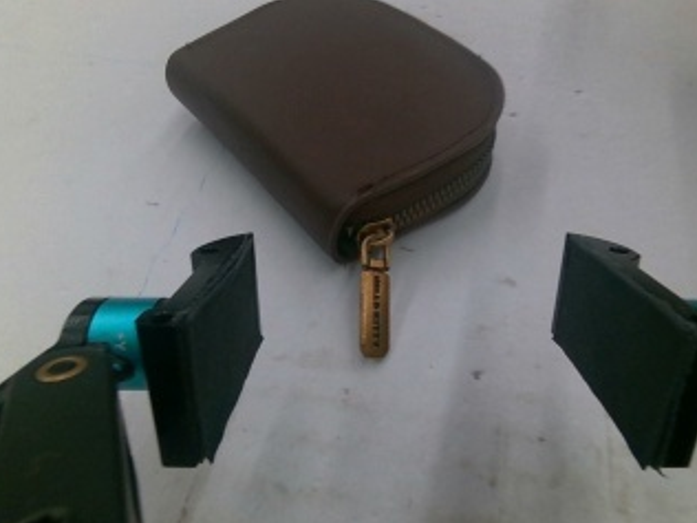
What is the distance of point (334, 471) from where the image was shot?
0.375ft

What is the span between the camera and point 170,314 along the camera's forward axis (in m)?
0.07

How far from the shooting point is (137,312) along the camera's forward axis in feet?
0.26

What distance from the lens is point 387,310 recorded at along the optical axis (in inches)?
5.13

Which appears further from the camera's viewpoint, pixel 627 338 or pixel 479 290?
pixel 479 290

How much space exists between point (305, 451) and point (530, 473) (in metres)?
0.05

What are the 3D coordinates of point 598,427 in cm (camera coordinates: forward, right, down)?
(11.7, 6.3, 4.1)

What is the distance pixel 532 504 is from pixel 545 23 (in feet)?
0.69

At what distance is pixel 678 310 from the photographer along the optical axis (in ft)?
0.23

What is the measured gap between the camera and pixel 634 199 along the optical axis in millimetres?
159

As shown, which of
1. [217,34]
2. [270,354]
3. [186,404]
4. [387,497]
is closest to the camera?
[186,404]

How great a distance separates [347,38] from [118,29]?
0.443 feet

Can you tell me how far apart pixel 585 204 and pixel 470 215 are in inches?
1.57

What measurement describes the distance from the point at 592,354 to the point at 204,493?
9.1 centimetres

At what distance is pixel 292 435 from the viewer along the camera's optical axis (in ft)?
0.39

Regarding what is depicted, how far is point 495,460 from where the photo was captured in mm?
114

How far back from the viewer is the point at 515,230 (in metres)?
0.15

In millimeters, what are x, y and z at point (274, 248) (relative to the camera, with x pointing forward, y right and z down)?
(153, -23, -4)

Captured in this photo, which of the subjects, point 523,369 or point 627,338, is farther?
point 523,369

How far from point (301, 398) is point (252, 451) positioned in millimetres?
17

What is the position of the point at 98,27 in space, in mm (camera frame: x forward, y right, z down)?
(234, -121, -113)

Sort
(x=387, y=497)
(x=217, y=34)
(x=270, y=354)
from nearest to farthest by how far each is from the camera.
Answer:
(x=387, y=497) → (x=270, y=354) → (x=217, y=34)
